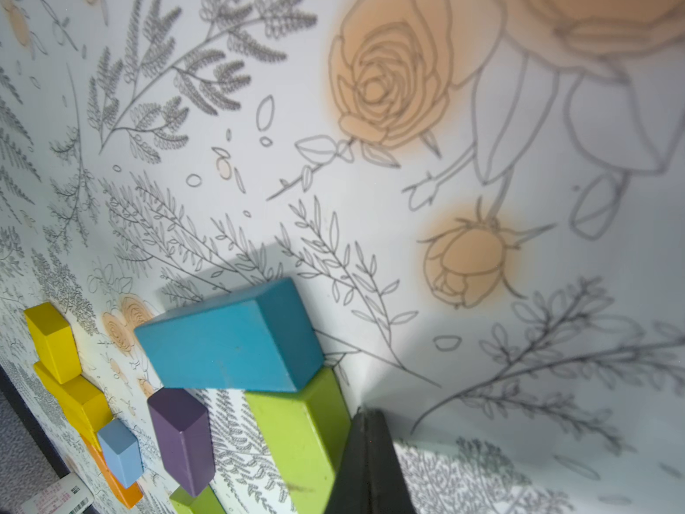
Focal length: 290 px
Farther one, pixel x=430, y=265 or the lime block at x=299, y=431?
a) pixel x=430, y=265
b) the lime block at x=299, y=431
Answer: b)
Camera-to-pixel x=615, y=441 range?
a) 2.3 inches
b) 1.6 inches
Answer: a)
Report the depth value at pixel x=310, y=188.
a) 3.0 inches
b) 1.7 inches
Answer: a)
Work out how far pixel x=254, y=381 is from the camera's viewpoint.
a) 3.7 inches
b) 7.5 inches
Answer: a)
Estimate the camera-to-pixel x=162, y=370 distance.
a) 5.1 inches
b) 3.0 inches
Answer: a)
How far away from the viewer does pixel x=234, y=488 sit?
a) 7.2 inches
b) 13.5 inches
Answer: a)
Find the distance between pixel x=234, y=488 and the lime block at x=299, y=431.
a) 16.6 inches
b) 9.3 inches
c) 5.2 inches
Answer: c)
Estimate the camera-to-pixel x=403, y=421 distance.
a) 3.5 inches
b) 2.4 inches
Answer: a)
